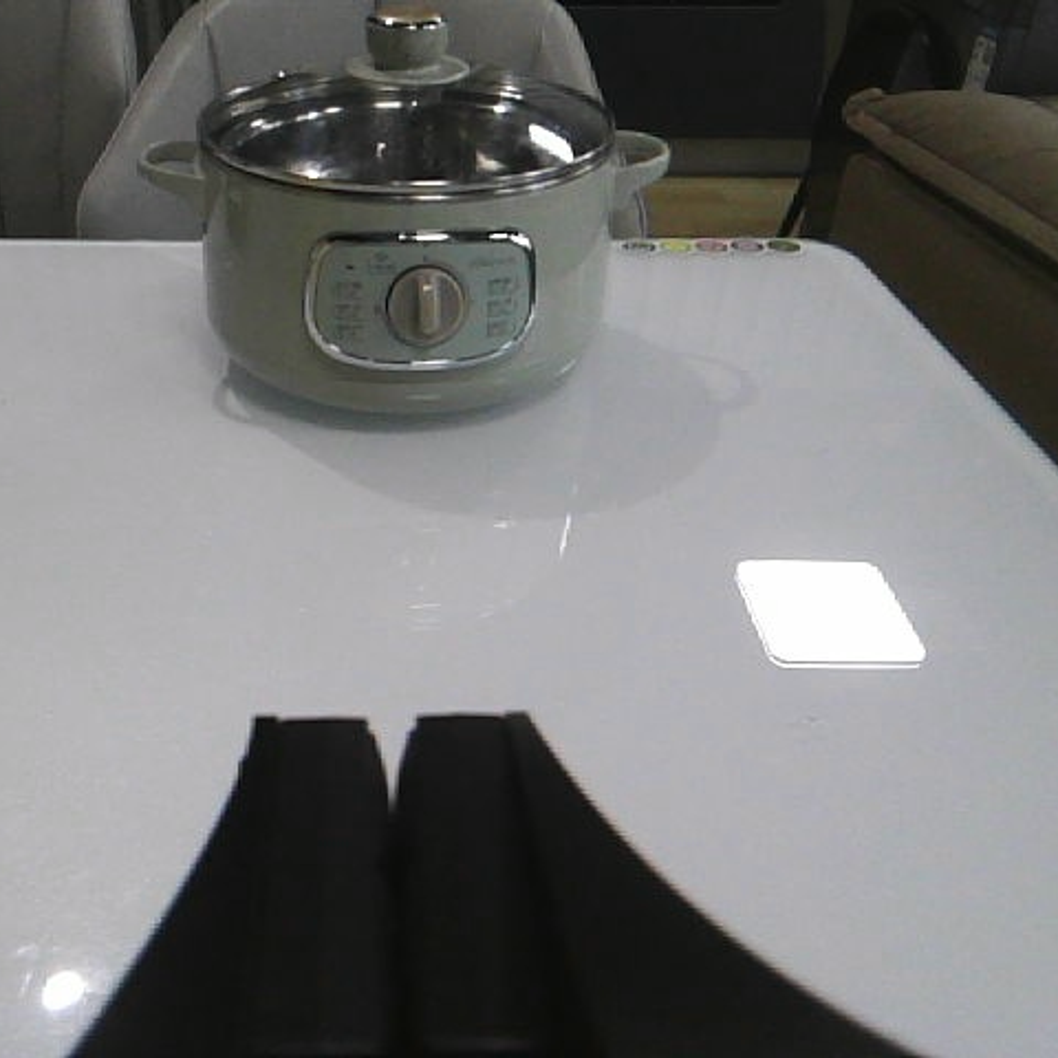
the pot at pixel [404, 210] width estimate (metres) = 0.26
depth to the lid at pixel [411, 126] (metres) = 0.61
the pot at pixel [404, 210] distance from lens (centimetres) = 54
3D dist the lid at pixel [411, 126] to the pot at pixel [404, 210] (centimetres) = 9
